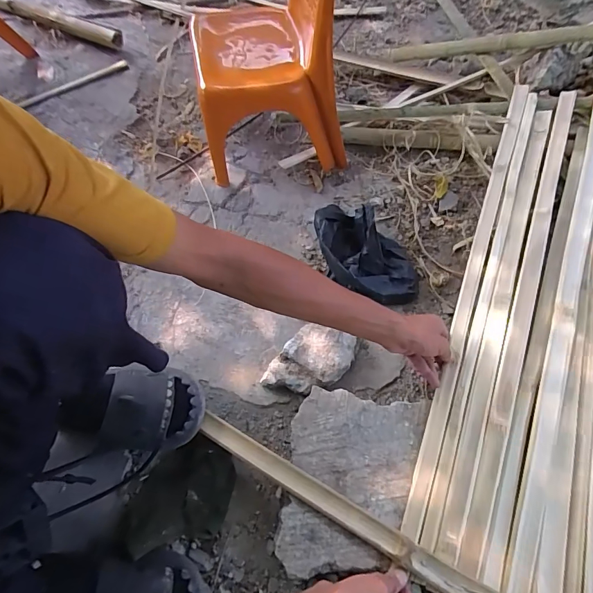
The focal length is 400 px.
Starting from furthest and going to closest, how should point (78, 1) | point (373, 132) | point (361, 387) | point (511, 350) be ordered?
point (78, 1)
point (373, 132)
point (361, 387)
point (511, 350)

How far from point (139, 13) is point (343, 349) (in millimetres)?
1360

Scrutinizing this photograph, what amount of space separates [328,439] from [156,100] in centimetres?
103.7

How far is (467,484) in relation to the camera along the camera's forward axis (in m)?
0.56

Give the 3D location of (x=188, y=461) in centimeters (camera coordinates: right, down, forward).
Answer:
(-17.7, 27.0, 65.1)

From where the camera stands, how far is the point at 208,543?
0.62 meters

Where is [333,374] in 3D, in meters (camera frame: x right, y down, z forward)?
(0.063, 0.132, 0.672)

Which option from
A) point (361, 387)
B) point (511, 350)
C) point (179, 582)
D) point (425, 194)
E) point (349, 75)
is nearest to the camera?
point (179, 582)

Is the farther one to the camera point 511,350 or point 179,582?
point 511,350

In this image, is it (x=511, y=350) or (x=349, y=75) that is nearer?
(x=511, y=350)

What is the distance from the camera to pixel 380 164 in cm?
90.9

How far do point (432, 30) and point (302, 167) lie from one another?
586mm

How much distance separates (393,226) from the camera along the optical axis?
2.750ft

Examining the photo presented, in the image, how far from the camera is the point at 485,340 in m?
0.64

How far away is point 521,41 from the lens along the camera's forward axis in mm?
887

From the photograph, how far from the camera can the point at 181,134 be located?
1049 mm

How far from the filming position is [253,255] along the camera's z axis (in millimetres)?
442

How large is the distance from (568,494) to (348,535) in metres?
0.31

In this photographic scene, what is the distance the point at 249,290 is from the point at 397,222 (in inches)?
19.38

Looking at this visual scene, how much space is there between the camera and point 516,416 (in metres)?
0.58

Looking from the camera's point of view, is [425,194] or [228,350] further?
[425,194]

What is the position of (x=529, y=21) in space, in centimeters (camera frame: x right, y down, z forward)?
(60.3, -71.1, 102.6)

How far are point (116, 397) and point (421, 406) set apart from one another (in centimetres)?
47.1
